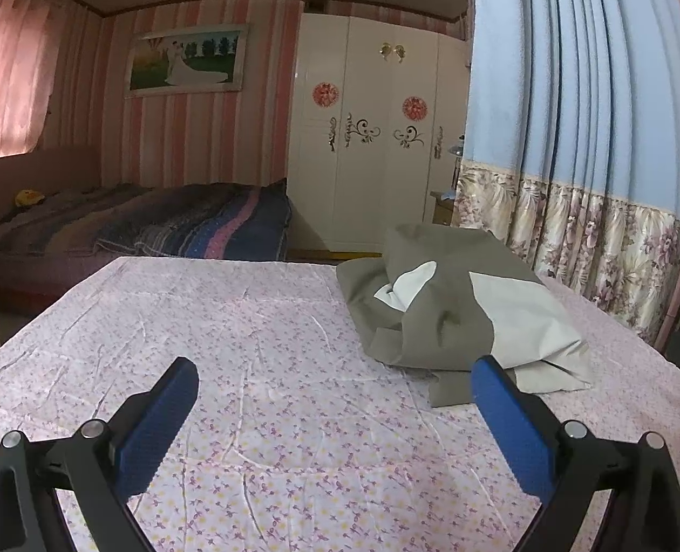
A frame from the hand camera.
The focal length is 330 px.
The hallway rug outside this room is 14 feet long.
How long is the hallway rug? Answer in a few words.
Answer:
14 feet
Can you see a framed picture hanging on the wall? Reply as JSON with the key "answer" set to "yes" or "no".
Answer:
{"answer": "yes"}
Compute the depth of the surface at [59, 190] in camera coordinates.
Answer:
approx. 7.1 feet
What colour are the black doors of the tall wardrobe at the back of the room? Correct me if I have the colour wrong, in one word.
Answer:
White
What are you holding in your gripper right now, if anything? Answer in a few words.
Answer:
Nothing, the gripper is empty
